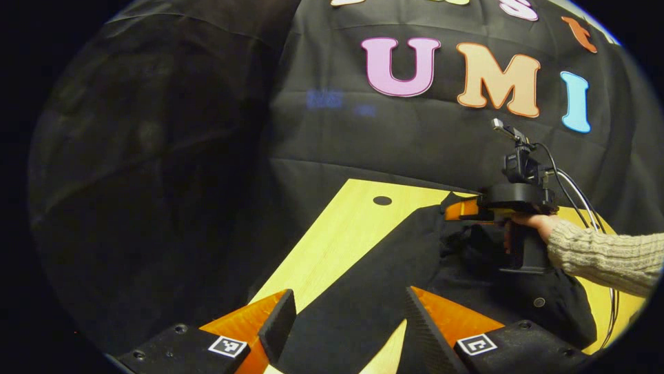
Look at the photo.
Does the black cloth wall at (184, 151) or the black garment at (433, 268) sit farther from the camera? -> The black cloth wall is farther.
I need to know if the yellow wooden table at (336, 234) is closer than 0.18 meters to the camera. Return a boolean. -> false
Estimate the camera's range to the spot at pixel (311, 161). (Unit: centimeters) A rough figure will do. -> 92 centimeters or so.
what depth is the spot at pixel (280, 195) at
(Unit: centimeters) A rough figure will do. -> It's 98 centimeters away.
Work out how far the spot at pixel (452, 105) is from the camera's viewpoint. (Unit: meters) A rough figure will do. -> 0.67 meters.
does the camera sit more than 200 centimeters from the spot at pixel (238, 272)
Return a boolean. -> false
